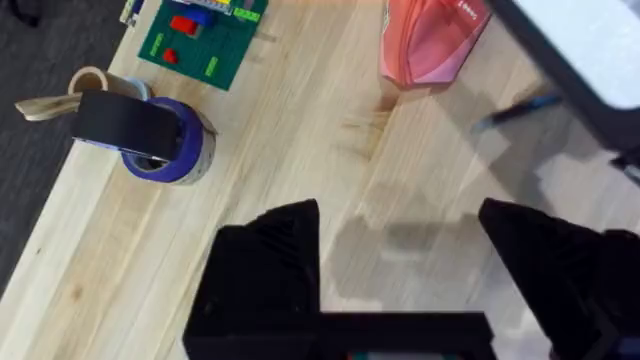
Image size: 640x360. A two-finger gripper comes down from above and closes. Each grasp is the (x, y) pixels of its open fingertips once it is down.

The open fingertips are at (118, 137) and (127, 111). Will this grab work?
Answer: No

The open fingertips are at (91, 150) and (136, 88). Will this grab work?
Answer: Yes

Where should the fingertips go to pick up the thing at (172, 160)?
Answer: [[109, 158], [136, 90]]

